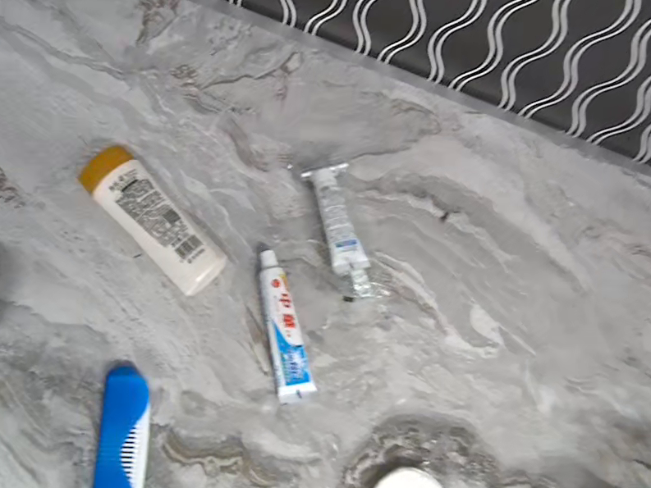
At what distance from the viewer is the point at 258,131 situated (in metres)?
0.480

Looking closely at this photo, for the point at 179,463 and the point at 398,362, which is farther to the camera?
the point at 398,362

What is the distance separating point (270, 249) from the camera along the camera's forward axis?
0.428 m

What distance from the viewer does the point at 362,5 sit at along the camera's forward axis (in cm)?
53.9

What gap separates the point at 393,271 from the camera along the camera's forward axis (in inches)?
17.95

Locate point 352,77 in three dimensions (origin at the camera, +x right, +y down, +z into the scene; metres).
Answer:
(0.023, -0.153, 0.551)

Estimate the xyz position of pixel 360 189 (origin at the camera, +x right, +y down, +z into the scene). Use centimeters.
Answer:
(2.8, -4.4, 48.6)

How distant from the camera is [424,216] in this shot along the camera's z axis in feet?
1.620

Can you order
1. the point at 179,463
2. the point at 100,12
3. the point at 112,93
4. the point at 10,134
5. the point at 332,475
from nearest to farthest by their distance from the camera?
1. the point at 179,463
2. the point at 332,475
3. the point at 10,134
4. the point at 112,93
5. the point at 100,12

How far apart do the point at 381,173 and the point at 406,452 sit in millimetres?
227

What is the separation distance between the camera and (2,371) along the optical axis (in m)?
0.322

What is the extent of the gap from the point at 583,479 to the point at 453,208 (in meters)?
0.226

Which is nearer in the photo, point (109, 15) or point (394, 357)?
point (394, 357)

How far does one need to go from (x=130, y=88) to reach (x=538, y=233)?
0.383 m

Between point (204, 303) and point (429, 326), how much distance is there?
178 millimetres

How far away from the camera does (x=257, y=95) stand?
49.9 cm

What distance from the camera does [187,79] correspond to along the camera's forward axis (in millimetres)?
483

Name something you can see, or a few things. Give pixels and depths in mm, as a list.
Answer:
- toothpaste tube [288, 330]: 391 mm
- razor [337, 227]: 434 mm
